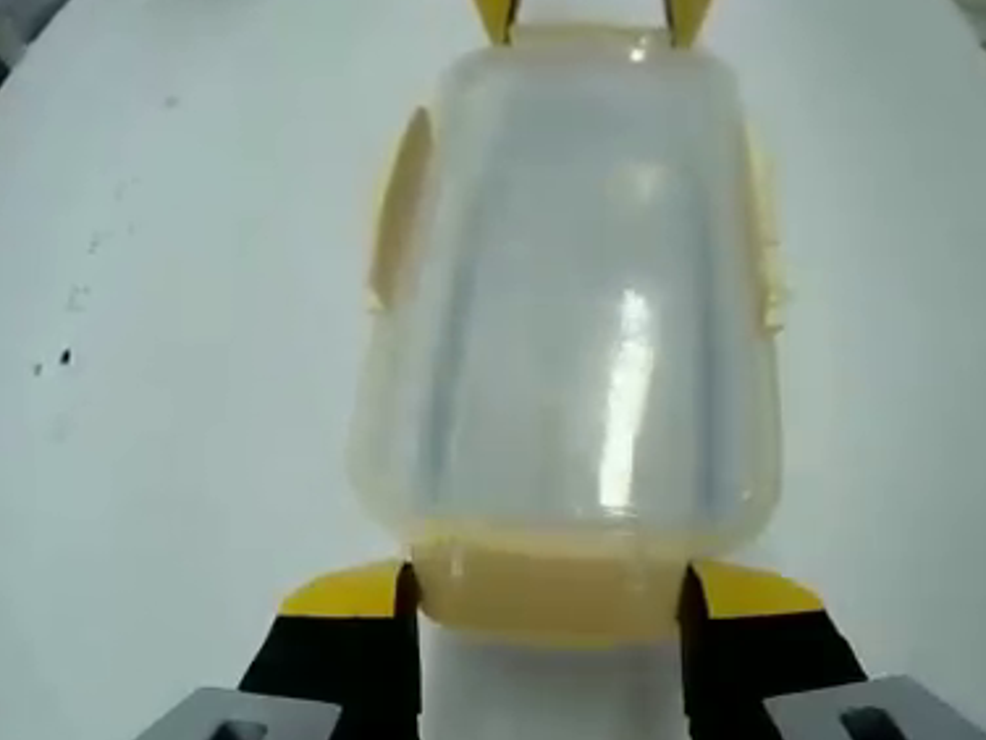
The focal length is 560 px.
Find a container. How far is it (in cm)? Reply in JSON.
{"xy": [567, 205], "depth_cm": 22.9}
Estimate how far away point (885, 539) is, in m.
0.17
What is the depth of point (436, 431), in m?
0.20
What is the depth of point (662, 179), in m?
0.23
